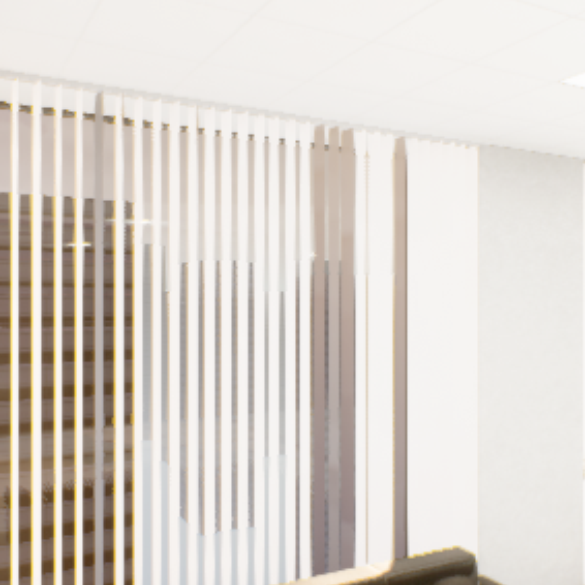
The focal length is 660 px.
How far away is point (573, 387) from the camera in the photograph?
4553 mm

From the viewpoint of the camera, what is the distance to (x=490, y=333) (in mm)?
4194

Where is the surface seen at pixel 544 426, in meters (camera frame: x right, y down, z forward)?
(1.67, 0.90, 4.41)

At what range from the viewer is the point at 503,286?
4255 millimetres

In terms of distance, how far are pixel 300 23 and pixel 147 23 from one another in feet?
1.81

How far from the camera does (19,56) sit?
8.83 feet

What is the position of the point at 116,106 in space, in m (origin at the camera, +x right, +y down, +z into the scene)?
(-0.90, -0.94, 3.36)

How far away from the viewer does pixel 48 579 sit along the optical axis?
184 ft

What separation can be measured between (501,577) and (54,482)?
5871 centimetres

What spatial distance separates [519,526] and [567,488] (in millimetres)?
486

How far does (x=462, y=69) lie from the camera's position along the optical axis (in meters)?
2.88

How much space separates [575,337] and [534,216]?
2.96 feet

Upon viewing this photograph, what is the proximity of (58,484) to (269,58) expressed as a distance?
198 feet

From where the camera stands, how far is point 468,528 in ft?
13.7

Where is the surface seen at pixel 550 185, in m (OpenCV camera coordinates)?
(1.72, -0.71, 4.48)

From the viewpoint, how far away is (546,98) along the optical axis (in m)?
3.28

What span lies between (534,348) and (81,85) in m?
3.18

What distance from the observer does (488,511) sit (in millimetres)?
4159
